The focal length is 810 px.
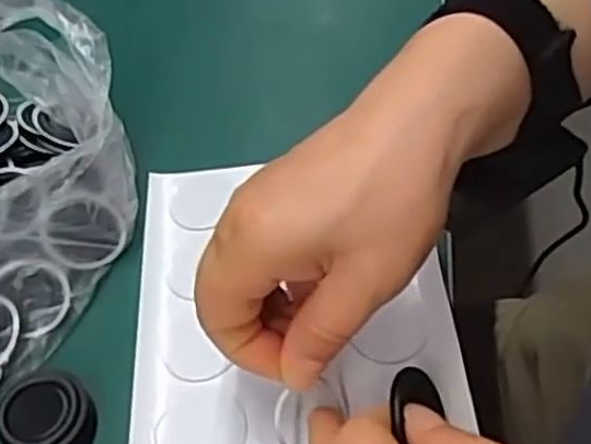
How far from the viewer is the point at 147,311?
372 millimetres

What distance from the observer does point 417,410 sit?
11.52 inches

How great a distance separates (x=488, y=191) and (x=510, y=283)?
0.838 ft

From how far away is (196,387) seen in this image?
34.7cm

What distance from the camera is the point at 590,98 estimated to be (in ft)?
1.12

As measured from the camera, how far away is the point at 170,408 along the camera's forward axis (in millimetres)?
343

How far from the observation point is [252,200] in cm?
28.3

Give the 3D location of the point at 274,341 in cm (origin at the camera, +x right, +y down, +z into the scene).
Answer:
(-0.8, 4.5, 30.7)

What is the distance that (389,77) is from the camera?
0.994 ft

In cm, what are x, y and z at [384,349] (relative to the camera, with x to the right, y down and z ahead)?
(3.8, 5.4, 34.9)

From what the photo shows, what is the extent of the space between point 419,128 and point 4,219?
185mm

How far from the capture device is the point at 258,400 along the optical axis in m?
0.34

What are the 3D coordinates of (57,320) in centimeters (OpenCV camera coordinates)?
(-10.8, 4.4, 36.6)

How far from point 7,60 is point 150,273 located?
0.14 m

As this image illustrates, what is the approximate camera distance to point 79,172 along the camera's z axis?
369 millimetres
